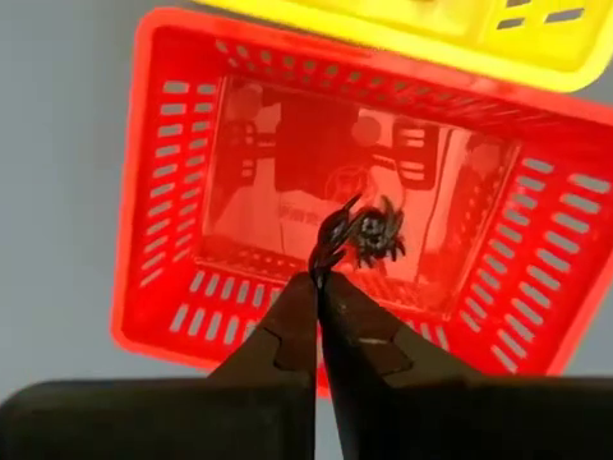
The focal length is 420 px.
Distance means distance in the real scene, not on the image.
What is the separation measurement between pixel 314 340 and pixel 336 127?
0.395ft

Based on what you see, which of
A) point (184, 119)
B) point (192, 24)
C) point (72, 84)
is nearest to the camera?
point (192, 24)

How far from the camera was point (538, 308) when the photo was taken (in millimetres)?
154

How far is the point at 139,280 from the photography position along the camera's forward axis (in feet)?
0.476

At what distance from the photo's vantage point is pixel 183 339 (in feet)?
0.501

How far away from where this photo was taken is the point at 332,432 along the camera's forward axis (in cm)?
22.8

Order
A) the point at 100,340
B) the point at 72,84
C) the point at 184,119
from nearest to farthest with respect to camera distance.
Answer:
the point at 184,119 → the point at 72,84 → the point at 100,340

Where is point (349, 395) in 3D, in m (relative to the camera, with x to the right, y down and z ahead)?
(0.008, 0.030, 0.077)

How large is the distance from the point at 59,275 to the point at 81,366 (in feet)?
0.179

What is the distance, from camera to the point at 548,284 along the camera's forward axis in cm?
15.1

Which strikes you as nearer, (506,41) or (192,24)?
(192,24)

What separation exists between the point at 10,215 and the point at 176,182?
0.107 m

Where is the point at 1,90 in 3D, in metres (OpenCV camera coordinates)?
(-0.138, -0.063, 0.175)

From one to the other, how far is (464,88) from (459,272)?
3.91 inches

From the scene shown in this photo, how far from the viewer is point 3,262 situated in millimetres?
202

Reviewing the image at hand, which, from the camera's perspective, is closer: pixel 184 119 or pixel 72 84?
pixel 184 119

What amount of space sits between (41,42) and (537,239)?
0.711ft

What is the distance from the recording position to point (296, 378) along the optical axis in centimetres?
5.8

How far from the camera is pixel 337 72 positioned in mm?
125

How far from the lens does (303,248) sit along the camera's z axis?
0.191m

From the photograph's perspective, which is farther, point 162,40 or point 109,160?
point 109,160

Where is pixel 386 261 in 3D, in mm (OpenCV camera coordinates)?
(36, 14, 191)
